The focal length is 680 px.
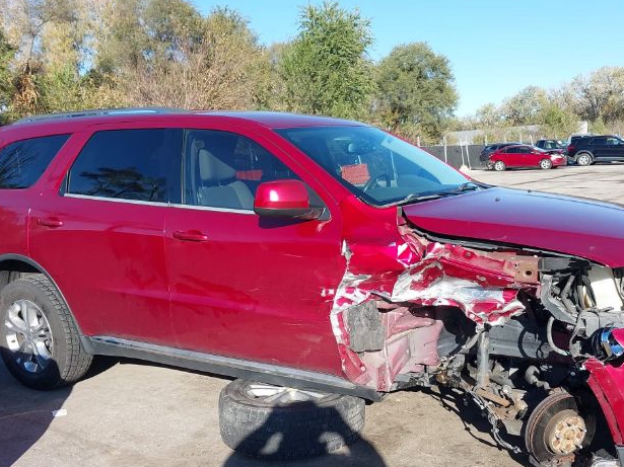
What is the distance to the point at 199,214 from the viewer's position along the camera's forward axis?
13.3 feet

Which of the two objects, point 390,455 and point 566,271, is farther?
point 390,455

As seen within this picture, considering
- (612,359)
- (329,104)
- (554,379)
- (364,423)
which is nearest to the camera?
(612,359)

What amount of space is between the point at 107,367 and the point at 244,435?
7.28ft

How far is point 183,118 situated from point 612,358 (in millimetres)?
2888

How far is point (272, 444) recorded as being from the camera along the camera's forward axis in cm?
382

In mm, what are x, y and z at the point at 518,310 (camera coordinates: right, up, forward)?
(1038, -386, 3344)

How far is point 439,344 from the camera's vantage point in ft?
12.9

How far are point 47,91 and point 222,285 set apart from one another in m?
27.6

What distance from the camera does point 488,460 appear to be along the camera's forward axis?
12.2 ft

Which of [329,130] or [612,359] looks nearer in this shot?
[612,359]

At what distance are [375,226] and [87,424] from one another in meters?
2.43

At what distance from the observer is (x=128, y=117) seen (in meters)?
4.71

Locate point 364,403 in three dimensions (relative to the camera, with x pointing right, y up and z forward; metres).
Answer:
(0.32, -1.02, 4.01)

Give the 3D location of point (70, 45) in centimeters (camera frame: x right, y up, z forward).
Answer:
(-1406, 1099, 4095)

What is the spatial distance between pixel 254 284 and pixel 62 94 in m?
24.7

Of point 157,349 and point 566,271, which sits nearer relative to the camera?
point 566,271

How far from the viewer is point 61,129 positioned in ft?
16.5

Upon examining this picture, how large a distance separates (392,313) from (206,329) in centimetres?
114

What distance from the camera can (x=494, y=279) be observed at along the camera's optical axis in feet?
10.9

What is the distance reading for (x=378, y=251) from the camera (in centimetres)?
342

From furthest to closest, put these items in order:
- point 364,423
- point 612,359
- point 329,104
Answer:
1. point 329,104
2. point 364,423
3. point 612,359

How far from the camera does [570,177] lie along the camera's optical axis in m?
27.6
